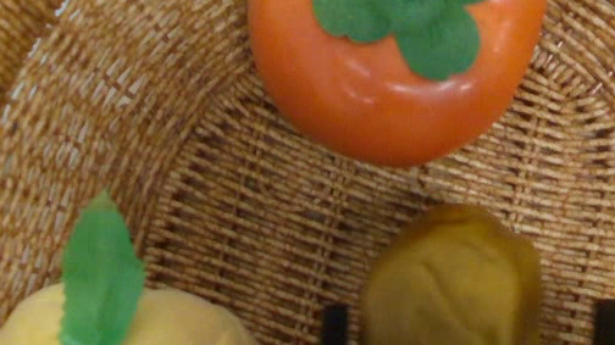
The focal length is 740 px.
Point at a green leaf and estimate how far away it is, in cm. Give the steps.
Location: (103, 267)
Opposite edges: (65, 299), (137, 301)
Size in the image = sqrt((137 - 65)**2 + (301 - 299)**2) = 72 px
True size ~ 1.8 cm
Distance = focal length * true size / size in the image = 740 * 1.8 / 72 = 18.5 cm
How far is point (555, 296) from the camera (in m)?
0.248
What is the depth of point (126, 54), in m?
0.247
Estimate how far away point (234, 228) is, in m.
0.261
